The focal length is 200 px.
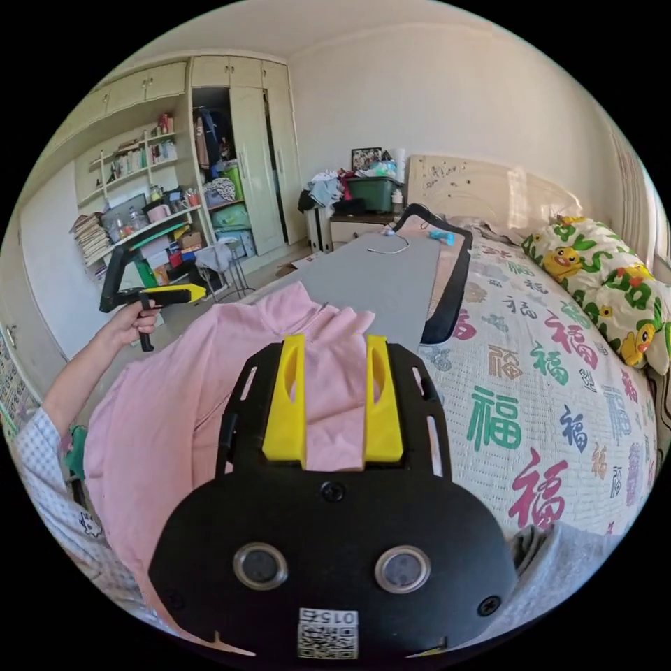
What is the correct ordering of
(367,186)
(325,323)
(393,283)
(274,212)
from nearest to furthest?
(325,323) < (393,283) < (367,186) < (274,212)

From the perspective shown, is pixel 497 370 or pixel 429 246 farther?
pixel 429 246

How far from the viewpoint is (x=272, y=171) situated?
193.8cm

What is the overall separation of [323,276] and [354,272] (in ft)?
0.380

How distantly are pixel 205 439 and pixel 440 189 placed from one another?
2.384 metres

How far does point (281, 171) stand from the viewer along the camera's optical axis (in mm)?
1997

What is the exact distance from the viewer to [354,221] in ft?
5.501

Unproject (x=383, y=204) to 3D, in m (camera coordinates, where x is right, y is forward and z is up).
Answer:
(0.497, 1.654, 1.336)

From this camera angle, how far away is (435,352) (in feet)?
1.240

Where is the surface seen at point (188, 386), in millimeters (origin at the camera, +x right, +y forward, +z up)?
(-297, 333, -97)

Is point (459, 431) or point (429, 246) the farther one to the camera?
point (429, 246)

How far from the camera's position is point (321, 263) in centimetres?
82.1

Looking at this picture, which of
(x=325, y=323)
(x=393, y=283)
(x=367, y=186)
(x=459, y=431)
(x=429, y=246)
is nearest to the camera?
(x=459, y=431)

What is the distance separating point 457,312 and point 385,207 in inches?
69.21

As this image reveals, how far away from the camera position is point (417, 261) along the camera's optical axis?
76.9 cm

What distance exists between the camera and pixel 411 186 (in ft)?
5.234

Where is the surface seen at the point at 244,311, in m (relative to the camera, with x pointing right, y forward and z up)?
(-0.225, 0.468, 0.071)

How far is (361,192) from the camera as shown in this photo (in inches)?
65.64

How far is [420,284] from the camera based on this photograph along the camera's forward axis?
60.6cm

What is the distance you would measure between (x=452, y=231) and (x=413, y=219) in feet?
1.032

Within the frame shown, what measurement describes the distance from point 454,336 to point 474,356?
0.070 metres

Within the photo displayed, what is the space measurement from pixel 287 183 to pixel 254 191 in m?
0.515
